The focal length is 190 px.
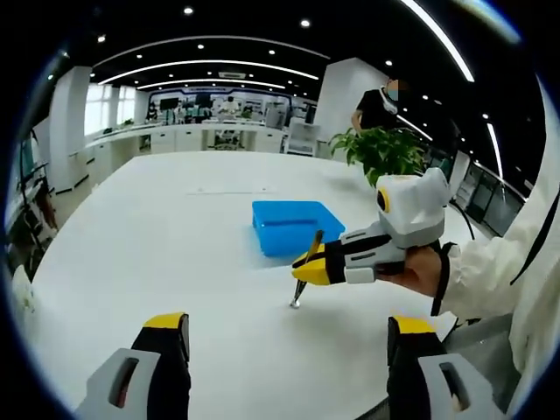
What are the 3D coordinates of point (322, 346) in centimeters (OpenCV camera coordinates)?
(4.2, 15.7, 20.3)

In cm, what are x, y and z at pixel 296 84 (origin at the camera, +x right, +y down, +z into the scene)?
(16.2, -410.7, 418.8)

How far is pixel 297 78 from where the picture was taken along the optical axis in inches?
159.13

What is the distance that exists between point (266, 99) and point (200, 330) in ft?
18.41

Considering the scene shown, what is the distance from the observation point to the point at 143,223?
0.32m

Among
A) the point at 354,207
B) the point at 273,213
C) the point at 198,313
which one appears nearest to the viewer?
the point at 198,313

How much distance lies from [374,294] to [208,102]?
212.46 inches

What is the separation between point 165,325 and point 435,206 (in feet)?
0.72

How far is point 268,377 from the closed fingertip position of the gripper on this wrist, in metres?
0.12

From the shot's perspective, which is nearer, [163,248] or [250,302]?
[250,302]

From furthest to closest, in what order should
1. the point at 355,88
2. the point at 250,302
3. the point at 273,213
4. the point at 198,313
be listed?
the point at 355,88 > the point at 273,213 > the point at 250,302 > the point at 198,313

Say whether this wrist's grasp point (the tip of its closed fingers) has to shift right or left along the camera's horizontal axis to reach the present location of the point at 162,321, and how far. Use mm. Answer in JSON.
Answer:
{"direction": "left", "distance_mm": 73}

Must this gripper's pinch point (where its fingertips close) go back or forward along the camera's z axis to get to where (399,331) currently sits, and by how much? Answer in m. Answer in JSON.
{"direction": "back", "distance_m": 0.039}

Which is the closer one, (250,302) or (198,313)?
(198,313)

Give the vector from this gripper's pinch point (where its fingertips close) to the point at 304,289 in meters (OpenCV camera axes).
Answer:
(0.019, 0.041, 0.167)

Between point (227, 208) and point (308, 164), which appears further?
point (308, 164)

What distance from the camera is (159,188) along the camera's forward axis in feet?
1.53

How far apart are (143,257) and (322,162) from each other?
42.30 inches

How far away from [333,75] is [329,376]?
3826mm

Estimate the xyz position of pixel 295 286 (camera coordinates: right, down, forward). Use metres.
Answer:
(0.008, 0.095, 0.284)

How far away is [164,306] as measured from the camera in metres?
0.20

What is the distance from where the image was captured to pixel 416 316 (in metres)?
0.26

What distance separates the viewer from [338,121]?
266.6 centimetres

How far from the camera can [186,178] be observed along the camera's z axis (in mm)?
556

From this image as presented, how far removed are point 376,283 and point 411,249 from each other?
0.18m

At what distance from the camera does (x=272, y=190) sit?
1.893 ft

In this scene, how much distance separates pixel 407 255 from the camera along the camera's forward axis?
163mm
